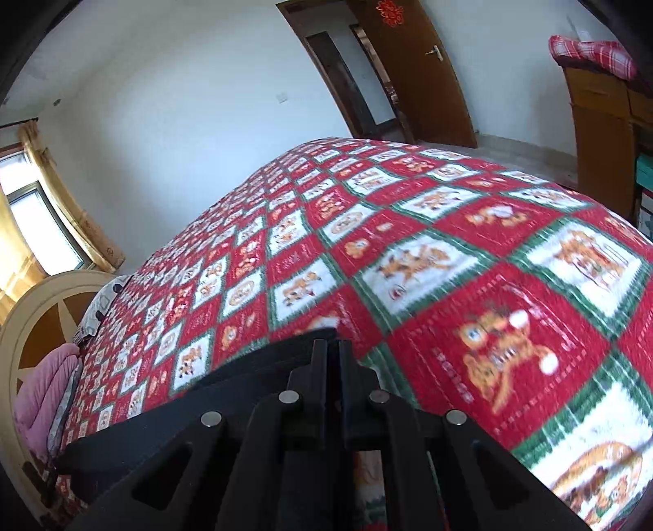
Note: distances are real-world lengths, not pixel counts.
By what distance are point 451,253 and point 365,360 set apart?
0.102 m

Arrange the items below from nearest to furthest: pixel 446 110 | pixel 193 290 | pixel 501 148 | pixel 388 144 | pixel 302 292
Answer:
pixel 302 292 → pixel 193 290 → pixel 388 144 → pixel 501 148 → pixel 446 110

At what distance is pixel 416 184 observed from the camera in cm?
34.1

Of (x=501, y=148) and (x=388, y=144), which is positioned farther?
(x=501, y=148)

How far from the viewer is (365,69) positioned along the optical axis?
2.910m

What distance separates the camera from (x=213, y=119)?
170.1 cm

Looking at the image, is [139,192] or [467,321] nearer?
[467,321]

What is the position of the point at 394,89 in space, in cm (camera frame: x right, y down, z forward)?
(73.5, -213.0, 212.8)

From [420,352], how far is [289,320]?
0.490 ft

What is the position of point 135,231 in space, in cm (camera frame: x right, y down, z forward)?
(-188.8, -48.0, 187.9)

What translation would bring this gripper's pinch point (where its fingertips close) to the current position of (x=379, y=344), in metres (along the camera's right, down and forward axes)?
(0.030, 0.002, 0.017)

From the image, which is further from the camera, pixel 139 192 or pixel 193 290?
pixel 139 192

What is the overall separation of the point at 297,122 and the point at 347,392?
2431 millimetres

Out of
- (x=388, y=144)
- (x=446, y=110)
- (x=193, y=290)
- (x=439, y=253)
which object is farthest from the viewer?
(x=446, y=110)

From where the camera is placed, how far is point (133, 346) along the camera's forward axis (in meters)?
0.498

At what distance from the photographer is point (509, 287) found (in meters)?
0.118

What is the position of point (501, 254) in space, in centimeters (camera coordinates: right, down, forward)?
(11.7, -1.8, 14.1)

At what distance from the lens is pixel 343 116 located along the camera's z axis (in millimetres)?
2059

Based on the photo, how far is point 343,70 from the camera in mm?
2637

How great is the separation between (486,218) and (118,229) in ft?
9.064

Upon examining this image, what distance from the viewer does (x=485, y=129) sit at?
1523 millimetres

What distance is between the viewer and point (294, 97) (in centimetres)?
183.6

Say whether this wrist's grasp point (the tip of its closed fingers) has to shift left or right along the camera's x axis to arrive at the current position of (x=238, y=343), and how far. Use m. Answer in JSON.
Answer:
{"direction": "left", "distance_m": 0.104}

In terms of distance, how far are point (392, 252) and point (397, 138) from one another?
3.639 m

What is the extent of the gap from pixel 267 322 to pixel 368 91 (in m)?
4.205

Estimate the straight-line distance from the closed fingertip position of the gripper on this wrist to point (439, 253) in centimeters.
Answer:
11.4

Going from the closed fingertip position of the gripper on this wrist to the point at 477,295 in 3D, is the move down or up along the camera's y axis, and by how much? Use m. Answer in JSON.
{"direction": "up", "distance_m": 0.028}
